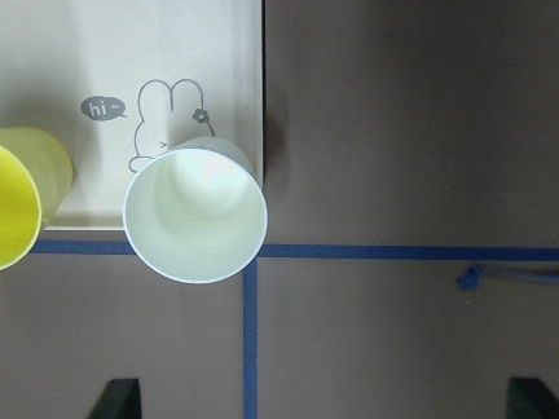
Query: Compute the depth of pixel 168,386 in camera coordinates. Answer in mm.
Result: 452 mm
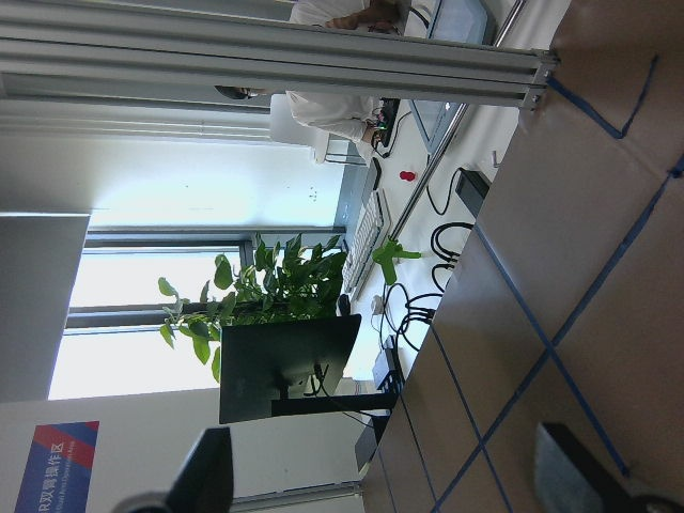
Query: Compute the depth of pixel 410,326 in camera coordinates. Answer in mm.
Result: 1135 mm
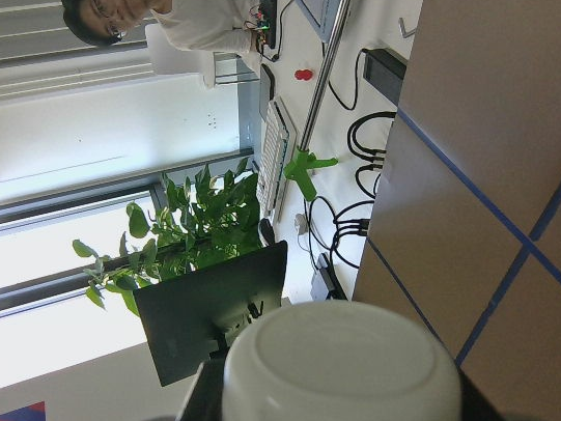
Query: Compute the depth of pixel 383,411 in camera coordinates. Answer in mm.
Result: 100 mm
